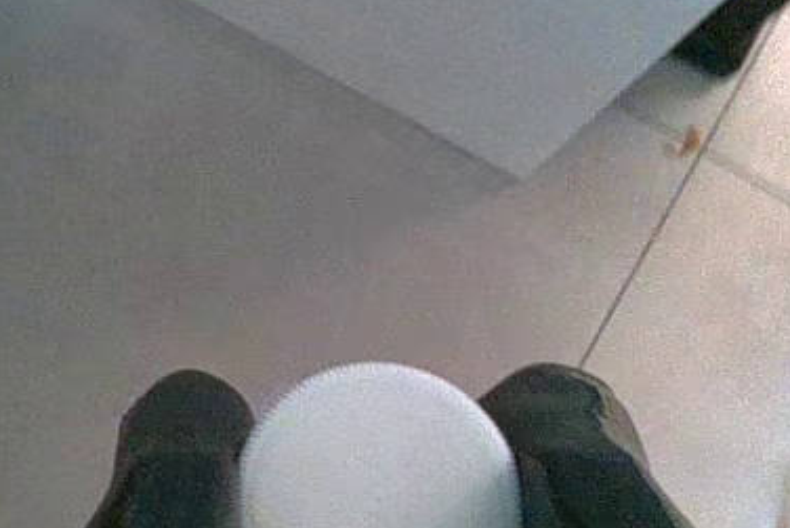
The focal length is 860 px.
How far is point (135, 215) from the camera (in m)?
0.669
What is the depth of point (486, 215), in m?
0.651
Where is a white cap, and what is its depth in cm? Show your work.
Location: (377, 474)
Opposite edges: (242, 511), (520, 511)
Span in the image = 520 - 242 = 278 px
Physical span: about 2.6 cm
Distance from the camera = focal length * physical span / span in the image = 860 * 2.6 / 278 = 8.0 cm
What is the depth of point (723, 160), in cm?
66.0
